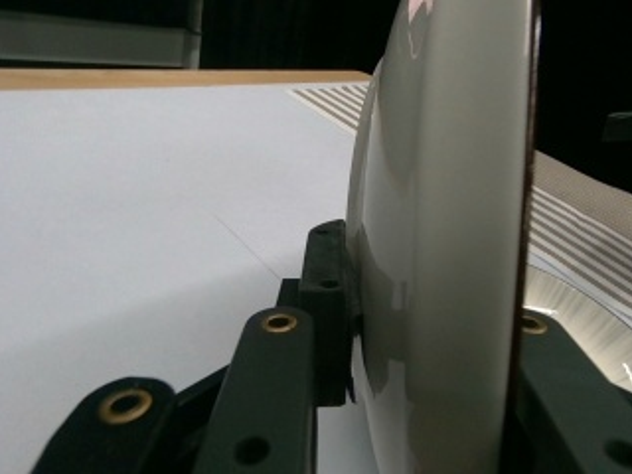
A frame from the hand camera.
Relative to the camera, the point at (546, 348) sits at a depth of 7 cm.
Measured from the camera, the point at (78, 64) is 155 cm away.
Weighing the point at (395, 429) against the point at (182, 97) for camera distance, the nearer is the point at (395, 429).
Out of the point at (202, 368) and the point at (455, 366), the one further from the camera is the point at (202, 368).
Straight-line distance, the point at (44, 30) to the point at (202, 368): 166 cm.
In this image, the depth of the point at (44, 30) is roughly 143 cm.
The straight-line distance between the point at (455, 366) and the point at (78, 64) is 183 cm.
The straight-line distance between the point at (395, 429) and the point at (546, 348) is 3 cm.
